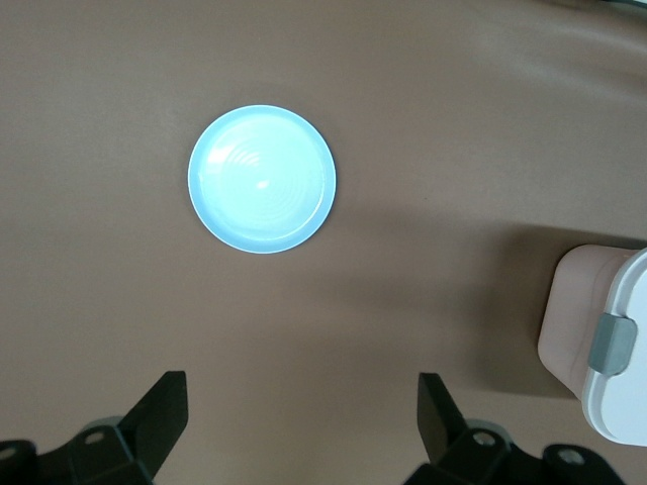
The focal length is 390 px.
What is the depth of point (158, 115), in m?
0.488
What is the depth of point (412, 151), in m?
0.521
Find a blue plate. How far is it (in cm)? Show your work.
Position in the image: (261, 179)
Edges: (209, 126), (315, 232)
Apparent size = √((315 − 209)² + (232 − 126)²) = 150 px
Real size ≈ 18.6 cm
Depth = focal length × real size ÷ apparent size = 390 × 18.6 ÷ 150 = 48.4 cm
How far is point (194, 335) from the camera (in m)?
0.539
